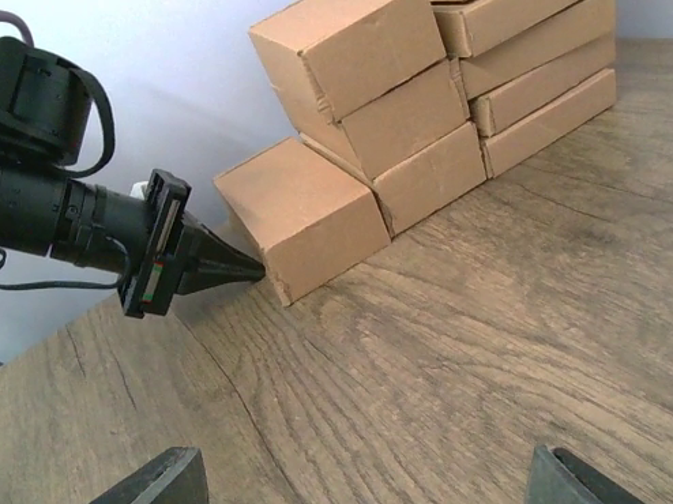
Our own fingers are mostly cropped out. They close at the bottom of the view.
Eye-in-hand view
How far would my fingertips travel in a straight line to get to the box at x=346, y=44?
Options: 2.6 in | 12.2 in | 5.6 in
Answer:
12.2 in
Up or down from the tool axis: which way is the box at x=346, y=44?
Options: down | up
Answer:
up
